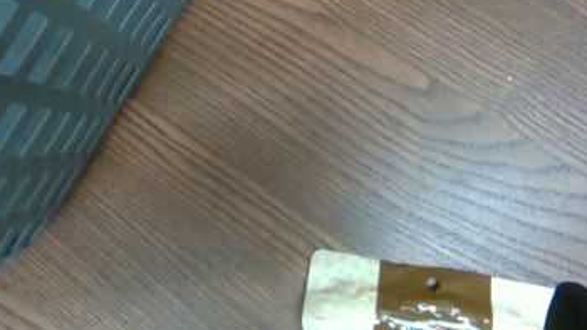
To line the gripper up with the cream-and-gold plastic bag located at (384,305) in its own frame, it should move 0.084 metres right and 0.179 metres down.
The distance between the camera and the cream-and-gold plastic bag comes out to 0.337 metres.
